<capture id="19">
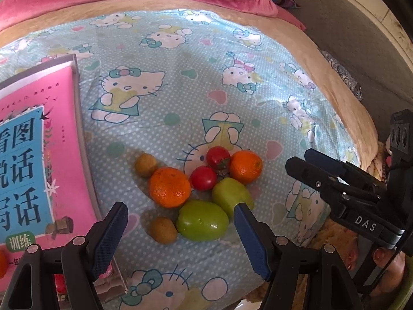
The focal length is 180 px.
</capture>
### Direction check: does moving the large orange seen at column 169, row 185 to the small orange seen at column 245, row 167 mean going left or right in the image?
right

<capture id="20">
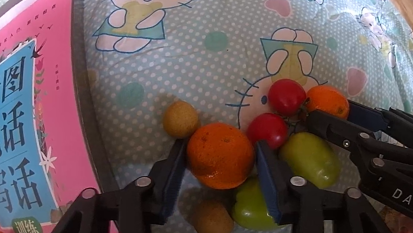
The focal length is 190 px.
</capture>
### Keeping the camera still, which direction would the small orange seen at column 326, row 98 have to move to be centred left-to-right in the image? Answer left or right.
left

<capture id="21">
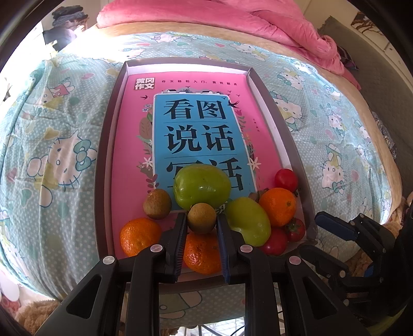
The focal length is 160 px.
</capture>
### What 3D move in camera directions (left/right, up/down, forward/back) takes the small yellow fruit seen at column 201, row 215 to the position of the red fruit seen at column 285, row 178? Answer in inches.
right by 3.9 in / up by 1.0 in / forward by 2.2 in

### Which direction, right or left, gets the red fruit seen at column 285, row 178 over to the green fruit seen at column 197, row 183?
left

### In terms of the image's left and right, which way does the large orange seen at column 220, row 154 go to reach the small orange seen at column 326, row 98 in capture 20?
right

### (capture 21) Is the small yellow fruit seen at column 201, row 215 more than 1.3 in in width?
no

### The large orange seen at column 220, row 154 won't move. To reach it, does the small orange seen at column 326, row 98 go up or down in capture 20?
down

